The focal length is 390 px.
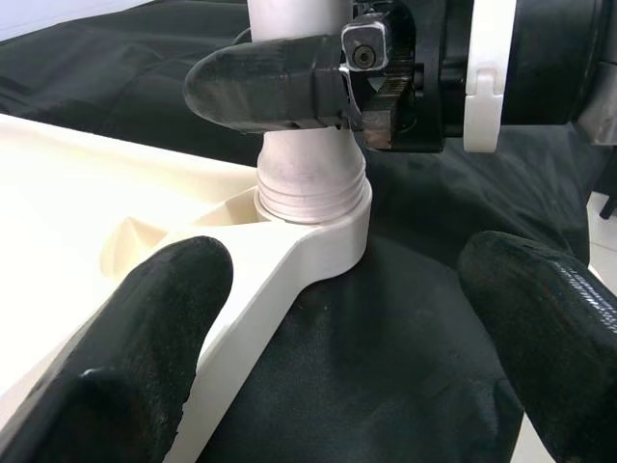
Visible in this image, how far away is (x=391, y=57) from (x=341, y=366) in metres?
0.109

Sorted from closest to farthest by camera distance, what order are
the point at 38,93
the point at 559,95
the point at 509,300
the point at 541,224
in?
the point at 509,300
the point at 559,95
the point at 541,224
the point at 38,93

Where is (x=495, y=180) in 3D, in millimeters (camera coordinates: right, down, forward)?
(102, -28, 217)

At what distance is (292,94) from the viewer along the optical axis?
0.110 metres

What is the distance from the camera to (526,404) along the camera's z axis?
7.3 centimetres

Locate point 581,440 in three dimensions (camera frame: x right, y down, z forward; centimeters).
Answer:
(4.3, 3.3, 6.1)

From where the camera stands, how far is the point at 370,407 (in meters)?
0.138

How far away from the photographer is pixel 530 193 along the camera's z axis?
212mm

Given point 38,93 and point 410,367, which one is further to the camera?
point 38,93

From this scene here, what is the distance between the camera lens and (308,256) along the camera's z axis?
166 millimetres

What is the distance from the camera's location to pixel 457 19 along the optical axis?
0.096 metres

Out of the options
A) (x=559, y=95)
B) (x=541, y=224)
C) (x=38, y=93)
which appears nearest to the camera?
(x=559, y=95)

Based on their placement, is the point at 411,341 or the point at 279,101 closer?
the point at 279,101

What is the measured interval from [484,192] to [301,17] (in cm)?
13.9

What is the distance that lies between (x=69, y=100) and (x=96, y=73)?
0.136ft

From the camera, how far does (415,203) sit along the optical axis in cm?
21.1

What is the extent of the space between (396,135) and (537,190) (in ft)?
0.471

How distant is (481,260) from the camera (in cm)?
8.6

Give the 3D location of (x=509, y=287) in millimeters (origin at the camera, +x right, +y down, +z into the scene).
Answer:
(39, 11, 76)

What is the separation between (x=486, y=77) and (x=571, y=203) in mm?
149

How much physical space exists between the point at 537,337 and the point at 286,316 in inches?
4.53

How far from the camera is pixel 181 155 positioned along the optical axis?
199mm
